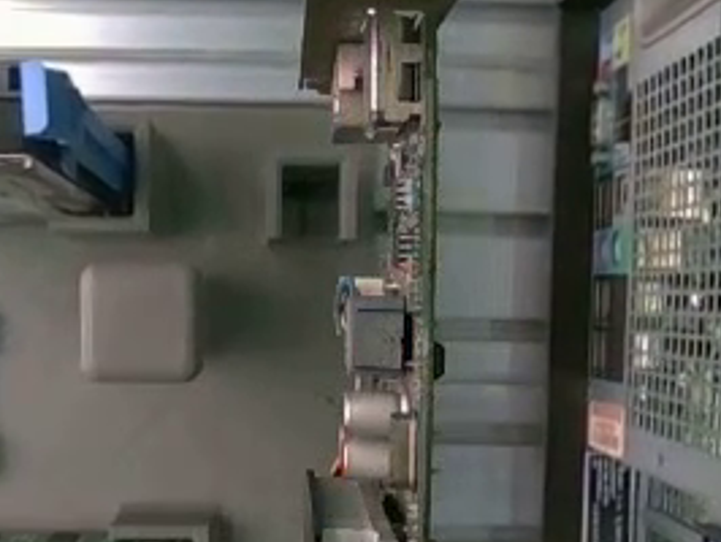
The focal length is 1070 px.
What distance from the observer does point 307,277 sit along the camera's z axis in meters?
0.401

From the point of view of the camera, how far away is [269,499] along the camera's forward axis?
0.397m

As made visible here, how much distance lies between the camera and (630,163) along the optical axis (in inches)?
14.23

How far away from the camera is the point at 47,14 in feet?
1.322

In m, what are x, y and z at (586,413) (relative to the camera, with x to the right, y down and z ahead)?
(0.083, 0.052, 0.392)

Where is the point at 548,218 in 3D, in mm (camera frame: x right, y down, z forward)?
(71, -19, 413)

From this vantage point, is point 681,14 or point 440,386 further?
point 440,386

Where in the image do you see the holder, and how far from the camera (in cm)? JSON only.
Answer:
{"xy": [283, 201], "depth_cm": 36.8}

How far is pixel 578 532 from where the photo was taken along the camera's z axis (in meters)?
0.393

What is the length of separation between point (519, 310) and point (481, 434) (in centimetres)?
5.0

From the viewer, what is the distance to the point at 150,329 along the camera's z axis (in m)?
0.256

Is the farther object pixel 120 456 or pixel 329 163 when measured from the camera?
pixel 120 456

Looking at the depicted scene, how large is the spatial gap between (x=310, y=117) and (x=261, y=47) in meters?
0.032

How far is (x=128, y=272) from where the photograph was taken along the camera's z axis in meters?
0.257

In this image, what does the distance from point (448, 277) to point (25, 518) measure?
0.603 feet

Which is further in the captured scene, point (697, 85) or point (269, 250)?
point (269, 250)

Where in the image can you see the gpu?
(383, 429)

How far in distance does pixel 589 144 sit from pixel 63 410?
21.6 centimetres

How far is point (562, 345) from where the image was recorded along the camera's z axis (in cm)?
39.5
